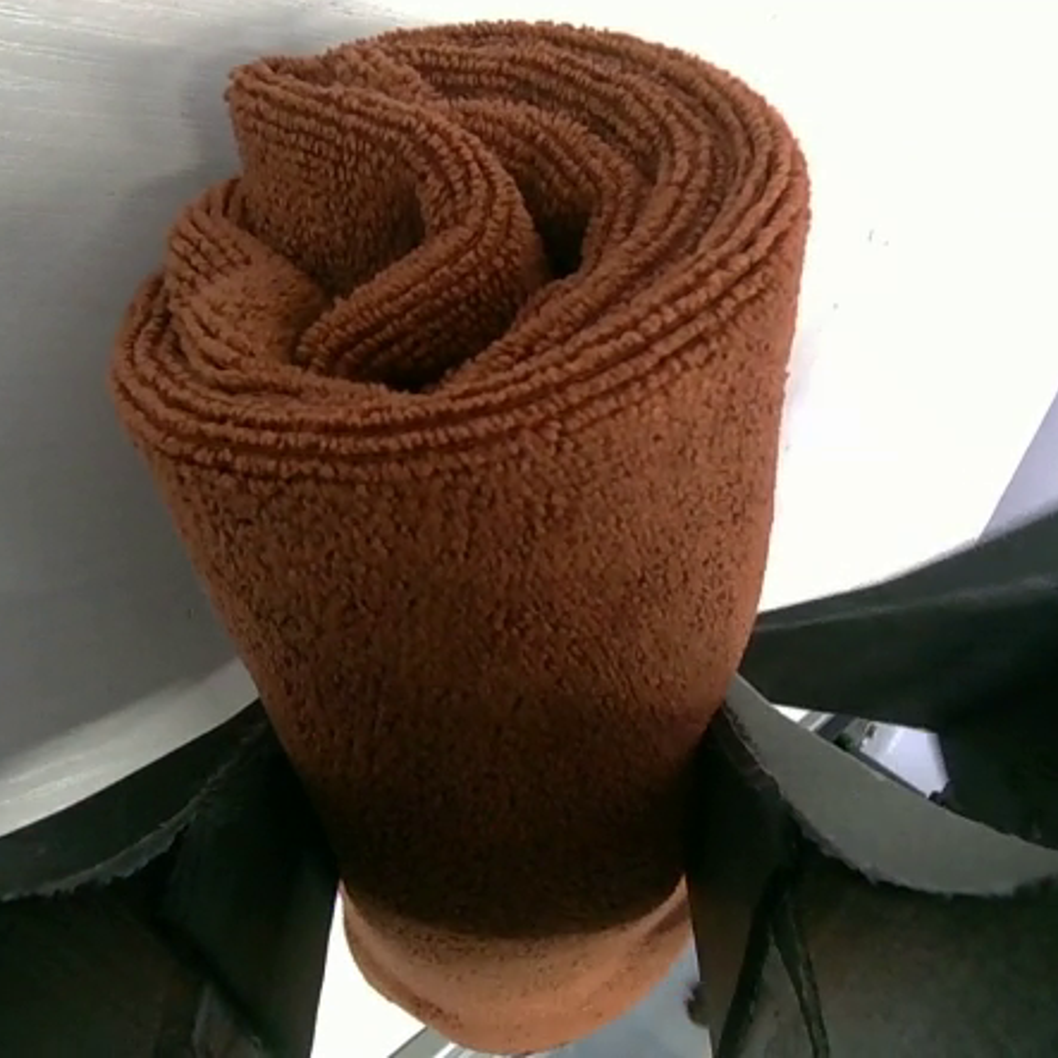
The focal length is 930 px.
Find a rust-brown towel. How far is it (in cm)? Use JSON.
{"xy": [392, 450], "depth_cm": 6.5}
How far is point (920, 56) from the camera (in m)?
0.23
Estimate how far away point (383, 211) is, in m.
0.08
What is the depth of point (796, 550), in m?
0.36
